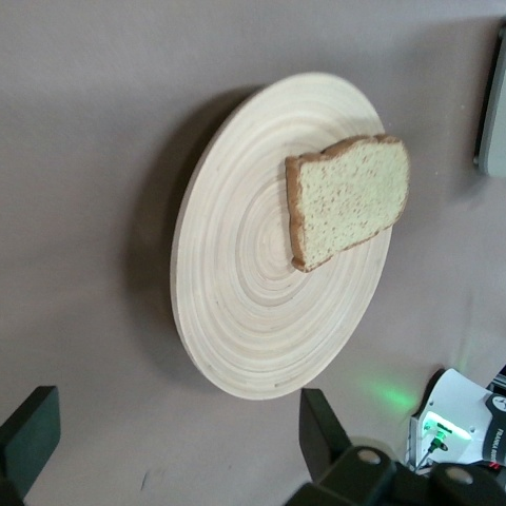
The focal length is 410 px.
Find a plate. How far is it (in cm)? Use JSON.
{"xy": [260, 324], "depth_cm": 40.1}
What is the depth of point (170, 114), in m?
0.304
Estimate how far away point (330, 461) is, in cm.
11.3
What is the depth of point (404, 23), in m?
0.468
